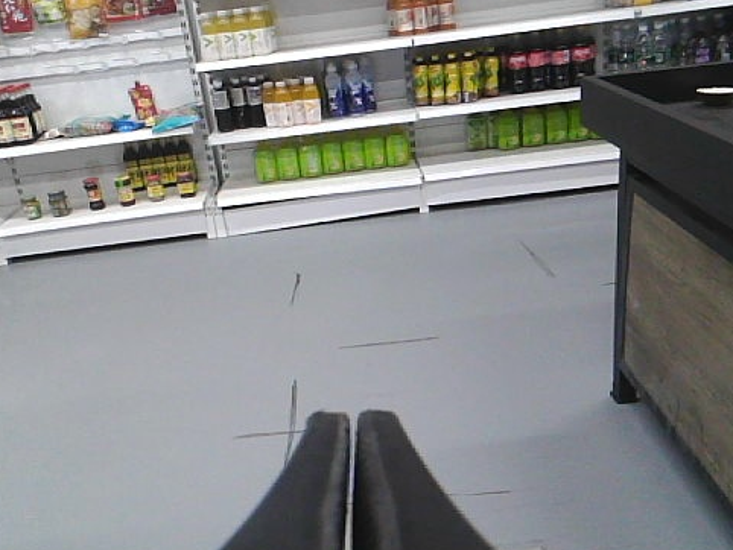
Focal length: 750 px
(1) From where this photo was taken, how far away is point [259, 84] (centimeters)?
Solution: approx. 325.2 centimeters
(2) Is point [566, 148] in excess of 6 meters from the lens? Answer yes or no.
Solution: no
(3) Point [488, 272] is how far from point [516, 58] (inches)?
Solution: approx. 45.6 inches
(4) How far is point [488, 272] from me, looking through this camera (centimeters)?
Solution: approx. 261.3 centimeters
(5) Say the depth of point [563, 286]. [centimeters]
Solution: approx. 244.4 centimeters
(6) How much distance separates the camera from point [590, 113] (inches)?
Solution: approx. 61.7 inches
